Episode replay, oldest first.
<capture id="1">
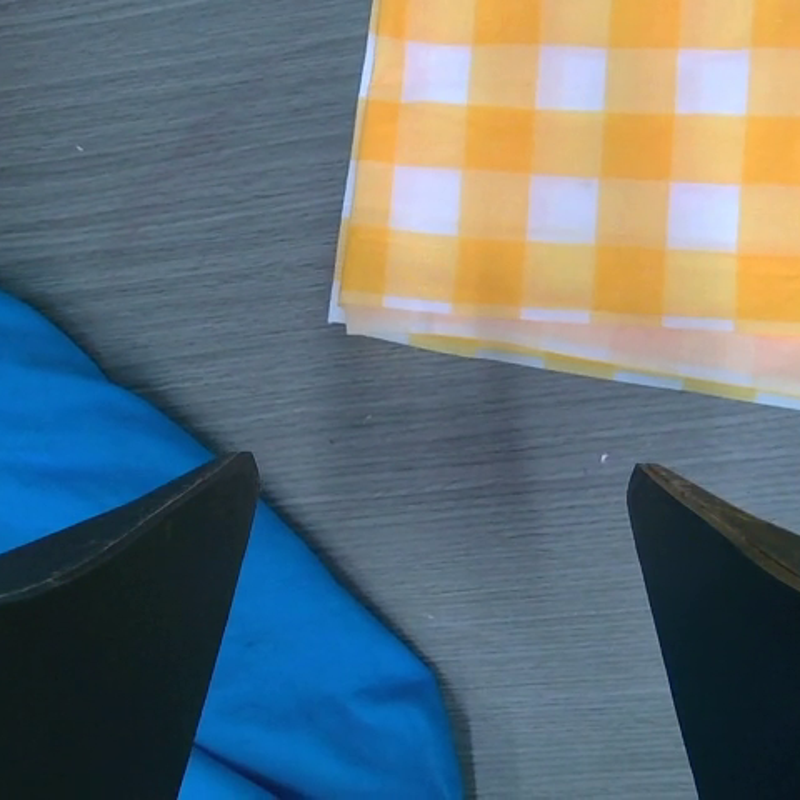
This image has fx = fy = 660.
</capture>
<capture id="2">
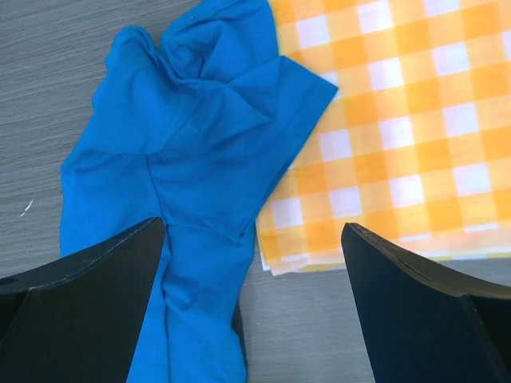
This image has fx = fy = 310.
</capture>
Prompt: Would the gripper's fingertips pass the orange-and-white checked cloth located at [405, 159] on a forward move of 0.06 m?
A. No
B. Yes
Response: A

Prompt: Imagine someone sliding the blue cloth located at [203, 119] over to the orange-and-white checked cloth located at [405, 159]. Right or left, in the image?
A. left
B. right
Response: B

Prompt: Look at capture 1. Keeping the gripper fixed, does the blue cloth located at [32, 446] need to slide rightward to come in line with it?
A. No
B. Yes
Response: B

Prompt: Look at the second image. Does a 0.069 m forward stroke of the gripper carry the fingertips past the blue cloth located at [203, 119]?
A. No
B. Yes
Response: A

